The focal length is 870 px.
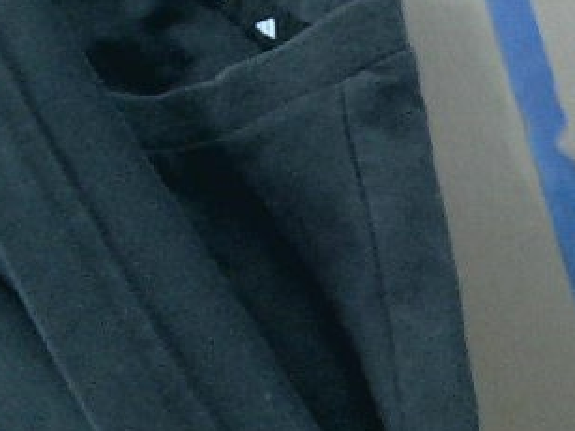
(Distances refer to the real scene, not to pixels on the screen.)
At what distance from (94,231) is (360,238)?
0.058m

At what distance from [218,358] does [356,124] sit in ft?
0.204

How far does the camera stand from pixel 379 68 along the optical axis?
0.664 ft

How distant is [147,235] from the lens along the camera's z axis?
0.193 metres

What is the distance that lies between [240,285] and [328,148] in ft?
0.124

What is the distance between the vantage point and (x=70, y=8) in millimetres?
230

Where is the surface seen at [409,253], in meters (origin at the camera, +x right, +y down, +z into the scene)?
(0.028, 0.009, 0.194)

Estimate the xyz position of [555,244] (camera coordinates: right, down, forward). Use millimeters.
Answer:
(61, 7, 194)

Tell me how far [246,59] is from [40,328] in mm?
79

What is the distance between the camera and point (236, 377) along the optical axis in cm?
18.2

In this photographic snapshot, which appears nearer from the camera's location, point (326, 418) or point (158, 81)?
point (326, 418)

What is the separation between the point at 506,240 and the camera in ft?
0.647

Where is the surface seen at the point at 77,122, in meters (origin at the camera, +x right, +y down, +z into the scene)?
(-0.047, -0.021, 0.202)

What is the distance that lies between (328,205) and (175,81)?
0.170ft

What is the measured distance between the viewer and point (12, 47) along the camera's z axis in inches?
8.14

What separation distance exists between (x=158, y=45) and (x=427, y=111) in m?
0.070

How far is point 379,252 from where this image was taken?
19.5 cm

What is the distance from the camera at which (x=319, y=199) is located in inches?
7.91

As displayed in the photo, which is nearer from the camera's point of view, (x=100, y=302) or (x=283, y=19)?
(x=100, y=302)

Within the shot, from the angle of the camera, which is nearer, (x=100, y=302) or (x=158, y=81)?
(x=100, y=302)

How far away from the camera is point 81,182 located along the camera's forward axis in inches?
7.71
